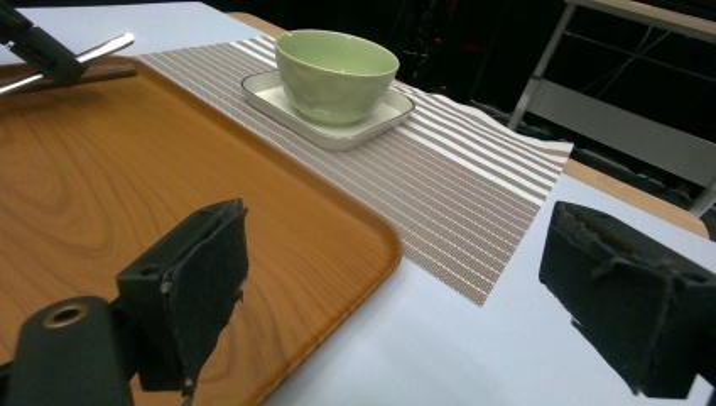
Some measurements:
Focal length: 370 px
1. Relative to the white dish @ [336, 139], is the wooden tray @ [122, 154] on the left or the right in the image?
left
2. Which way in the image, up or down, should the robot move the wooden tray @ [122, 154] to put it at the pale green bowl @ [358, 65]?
up
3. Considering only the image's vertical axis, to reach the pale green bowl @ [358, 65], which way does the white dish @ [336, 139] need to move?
up
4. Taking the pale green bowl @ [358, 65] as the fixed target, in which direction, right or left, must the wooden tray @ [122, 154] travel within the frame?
right
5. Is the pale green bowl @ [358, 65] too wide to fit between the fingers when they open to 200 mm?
No.
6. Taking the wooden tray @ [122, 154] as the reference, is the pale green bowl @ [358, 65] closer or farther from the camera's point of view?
farther
